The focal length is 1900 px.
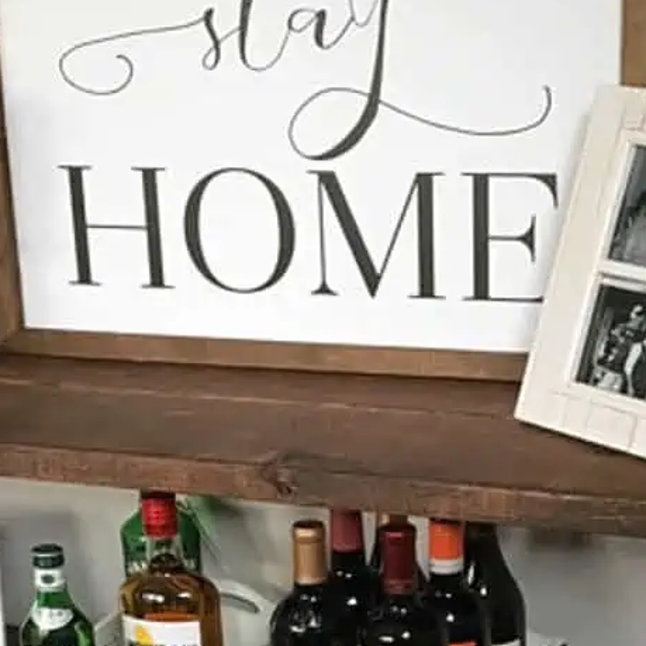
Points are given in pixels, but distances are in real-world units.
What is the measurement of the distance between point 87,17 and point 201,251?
10.0 inches

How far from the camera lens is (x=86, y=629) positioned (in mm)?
1862

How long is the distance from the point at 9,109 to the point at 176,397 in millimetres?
360

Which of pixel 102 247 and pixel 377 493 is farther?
pixel 102 247

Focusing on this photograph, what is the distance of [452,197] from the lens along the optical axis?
5.79 ft

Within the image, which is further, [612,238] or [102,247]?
[102,247]

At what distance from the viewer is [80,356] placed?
1.91 m

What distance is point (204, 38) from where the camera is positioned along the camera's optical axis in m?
1.81

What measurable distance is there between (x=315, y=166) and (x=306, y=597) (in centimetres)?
40

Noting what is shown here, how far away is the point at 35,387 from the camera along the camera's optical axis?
1.81 metres

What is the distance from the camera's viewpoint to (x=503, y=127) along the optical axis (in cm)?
173

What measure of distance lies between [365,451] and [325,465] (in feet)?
0.16

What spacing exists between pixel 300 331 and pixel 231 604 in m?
0.30

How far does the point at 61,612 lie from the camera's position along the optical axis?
185cm

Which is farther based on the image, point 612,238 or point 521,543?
point 521,543

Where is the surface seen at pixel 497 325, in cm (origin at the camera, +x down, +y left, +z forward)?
(0, -16, 177)

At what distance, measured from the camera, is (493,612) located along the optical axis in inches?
70.8

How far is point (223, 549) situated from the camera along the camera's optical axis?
6.58 feet

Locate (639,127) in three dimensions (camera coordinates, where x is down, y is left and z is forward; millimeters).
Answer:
(-160, -258, 1583)

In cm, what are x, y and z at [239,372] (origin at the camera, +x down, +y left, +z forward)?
(5, 8, 184)

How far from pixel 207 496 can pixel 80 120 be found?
42 centimetres
